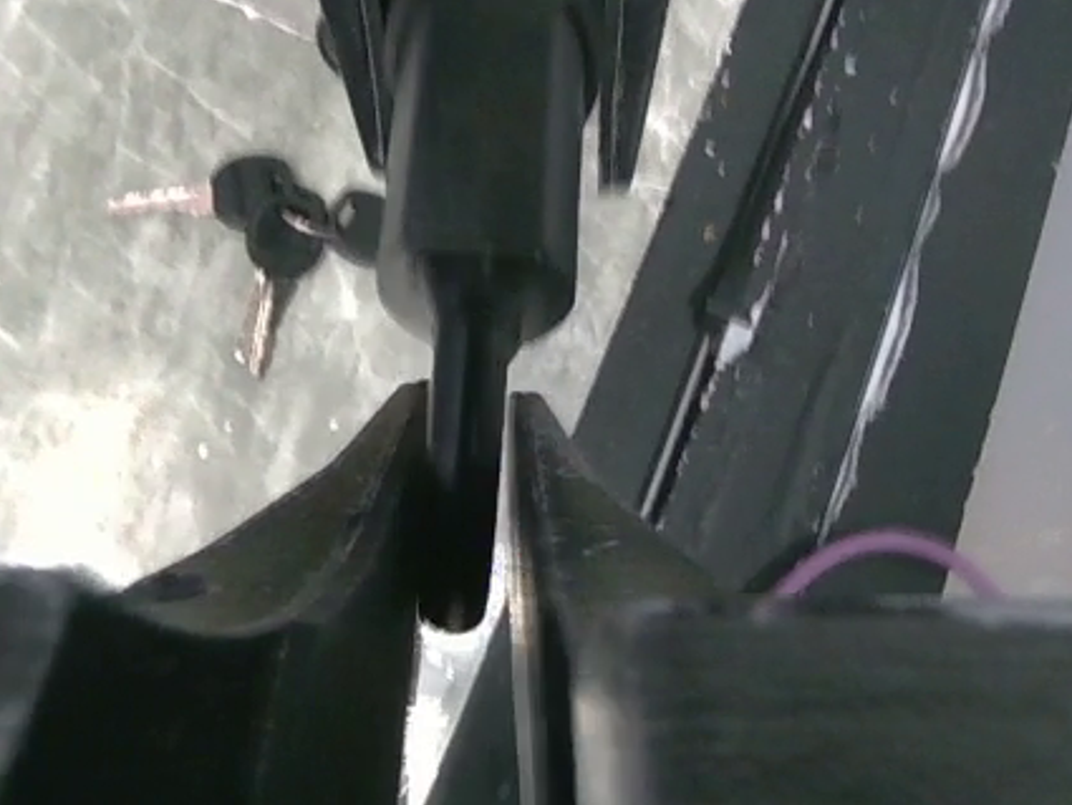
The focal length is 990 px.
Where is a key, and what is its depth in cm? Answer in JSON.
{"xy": [356, 213], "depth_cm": 35.1}
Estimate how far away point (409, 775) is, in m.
0.334
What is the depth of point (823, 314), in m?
0.389
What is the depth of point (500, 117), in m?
0.111
